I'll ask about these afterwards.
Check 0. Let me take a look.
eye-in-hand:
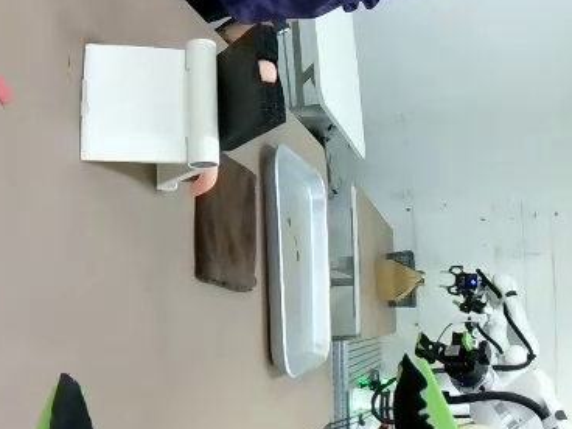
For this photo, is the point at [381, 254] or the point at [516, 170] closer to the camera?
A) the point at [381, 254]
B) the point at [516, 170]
A
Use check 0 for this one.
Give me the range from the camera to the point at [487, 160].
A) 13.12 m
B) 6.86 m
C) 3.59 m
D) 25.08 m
C
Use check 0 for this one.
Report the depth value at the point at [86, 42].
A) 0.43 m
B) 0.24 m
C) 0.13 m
A
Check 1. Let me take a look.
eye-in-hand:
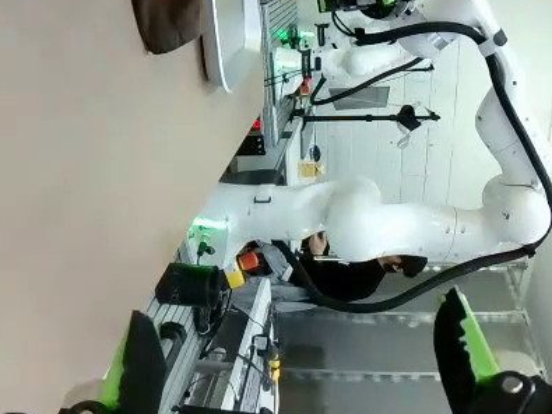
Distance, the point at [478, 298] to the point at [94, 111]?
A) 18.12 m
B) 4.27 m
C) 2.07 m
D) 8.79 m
B
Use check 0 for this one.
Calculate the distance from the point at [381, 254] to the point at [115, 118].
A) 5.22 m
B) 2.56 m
B
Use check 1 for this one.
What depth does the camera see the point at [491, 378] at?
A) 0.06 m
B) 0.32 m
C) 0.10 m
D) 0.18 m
C
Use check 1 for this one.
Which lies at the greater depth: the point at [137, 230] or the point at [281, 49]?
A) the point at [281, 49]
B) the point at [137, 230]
A
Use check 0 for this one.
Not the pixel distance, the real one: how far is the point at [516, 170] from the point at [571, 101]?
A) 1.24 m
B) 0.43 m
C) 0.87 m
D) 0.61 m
D
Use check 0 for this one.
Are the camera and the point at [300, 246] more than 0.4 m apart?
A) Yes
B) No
A
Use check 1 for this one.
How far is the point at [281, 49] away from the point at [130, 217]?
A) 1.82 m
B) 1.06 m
A
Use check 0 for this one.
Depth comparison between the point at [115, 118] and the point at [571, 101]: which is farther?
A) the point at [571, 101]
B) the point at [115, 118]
A
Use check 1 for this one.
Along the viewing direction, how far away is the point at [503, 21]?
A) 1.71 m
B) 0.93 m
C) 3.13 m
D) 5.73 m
C
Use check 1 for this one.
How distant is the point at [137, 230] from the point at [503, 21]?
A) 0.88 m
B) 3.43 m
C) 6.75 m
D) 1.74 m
B
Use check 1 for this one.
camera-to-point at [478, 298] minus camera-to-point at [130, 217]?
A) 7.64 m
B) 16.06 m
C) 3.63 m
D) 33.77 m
C
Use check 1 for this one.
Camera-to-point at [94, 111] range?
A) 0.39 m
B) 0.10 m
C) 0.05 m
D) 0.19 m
A
